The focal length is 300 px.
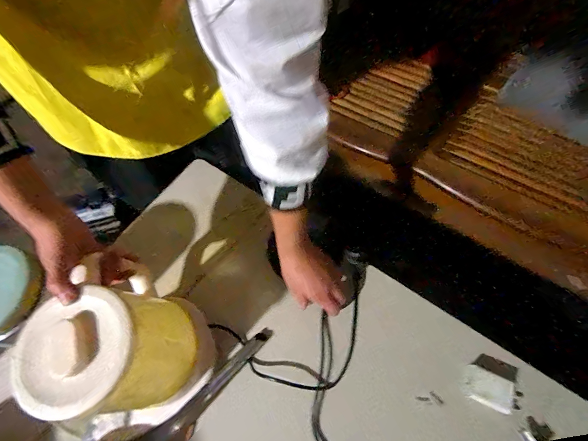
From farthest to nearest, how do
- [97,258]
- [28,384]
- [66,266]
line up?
[97,258], [66,266], [28,384]

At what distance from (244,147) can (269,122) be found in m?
0.07

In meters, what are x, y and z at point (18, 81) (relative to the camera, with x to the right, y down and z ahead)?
(-0.402, -0.203, 0.441)

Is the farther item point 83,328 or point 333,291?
point 333,291

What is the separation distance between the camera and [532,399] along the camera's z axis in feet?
1.50

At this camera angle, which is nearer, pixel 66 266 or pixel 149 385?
pixel 66 266

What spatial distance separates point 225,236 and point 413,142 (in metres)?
0.61

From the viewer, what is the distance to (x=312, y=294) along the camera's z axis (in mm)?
481

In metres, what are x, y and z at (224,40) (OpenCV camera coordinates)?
(-0.056, -0.143, 0.241)

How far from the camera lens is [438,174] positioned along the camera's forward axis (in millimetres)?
837

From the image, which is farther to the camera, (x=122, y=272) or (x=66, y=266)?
(x=122, y=272)

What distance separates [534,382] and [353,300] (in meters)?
0.29

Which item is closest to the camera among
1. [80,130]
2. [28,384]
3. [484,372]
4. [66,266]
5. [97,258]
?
[28,384]

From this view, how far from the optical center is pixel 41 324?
0.33 metres

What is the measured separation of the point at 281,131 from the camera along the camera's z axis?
30.9 cm

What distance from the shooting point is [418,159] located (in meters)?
0.87

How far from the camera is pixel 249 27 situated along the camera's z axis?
0.23 m

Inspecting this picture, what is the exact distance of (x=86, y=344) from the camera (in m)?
0.32

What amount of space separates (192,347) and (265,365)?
125 mm

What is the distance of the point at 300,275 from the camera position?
1.559 feet

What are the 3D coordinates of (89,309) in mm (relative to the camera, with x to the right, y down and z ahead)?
(-230, 101, 341)

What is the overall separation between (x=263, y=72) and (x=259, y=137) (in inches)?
2.64

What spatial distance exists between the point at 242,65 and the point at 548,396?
603mm
